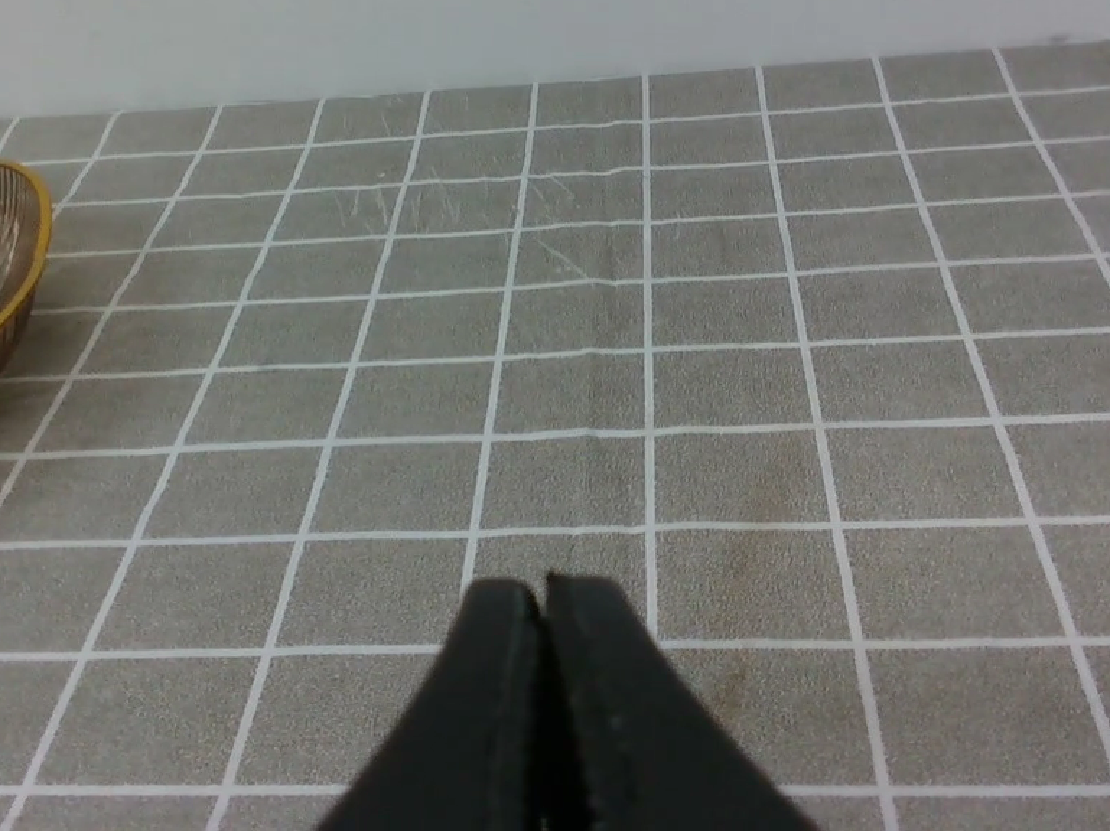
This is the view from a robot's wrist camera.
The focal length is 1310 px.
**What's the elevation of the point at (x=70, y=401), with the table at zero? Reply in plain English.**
Its height is 0 cm.

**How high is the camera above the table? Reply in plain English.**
It's 25 cm up.

